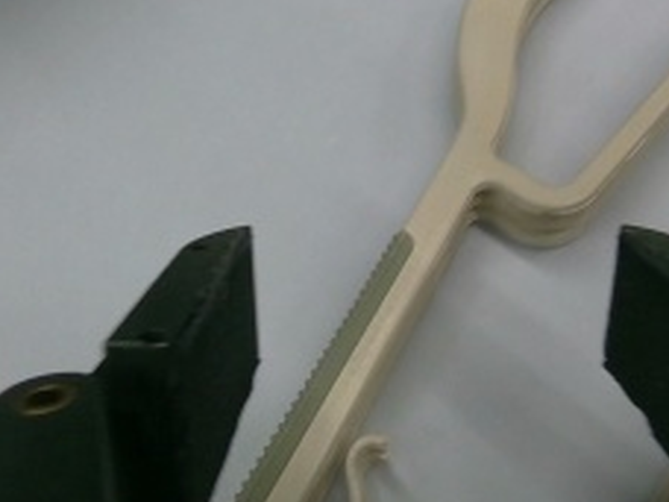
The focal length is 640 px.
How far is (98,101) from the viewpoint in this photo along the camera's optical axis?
20.0cm

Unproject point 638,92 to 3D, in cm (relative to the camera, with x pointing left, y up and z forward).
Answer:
(-8.4, 4.4, 17.0)

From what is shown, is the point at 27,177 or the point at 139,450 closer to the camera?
the point at 139,450

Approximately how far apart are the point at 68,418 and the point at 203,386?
0.016 m

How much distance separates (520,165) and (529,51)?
41mm

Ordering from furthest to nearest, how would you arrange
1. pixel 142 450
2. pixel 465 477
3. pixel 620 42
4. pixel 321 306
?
1. pixel 620 42
2. pixel 321 306
3. pixel 465 477
4. pixel 142 450

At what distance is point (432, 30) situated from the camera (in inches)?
7.57

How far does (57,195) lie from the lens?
18.5cm

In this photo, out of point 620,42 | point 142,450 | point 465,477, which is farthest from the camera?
point 620,42

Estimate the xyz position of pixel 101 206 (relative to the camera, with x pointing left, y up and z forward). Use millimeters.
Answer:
(64, 12, 180)

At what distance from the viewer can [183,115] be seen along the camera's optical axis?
19.2cm

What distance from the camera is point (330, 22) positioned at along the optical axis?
201mm

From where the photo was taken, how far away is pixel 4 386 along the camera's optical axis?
0.159m

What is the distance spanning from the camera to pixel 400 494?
0.132m

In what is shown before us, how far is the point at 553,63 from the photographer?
0.179m

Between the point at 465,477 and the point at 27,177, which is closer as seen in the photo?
the point at 465,477

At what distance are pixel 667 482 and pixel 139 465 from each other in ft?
0.343

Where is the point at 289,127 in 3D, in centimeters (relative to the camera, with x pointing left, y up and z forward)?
(1.3, 3.5, 18.3)

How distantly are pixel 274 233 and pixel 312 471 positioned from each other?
0.063m

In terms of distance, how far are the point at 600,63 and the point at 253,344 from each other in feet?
0.448

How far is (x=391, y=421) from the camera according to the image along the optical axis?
0.140 meters
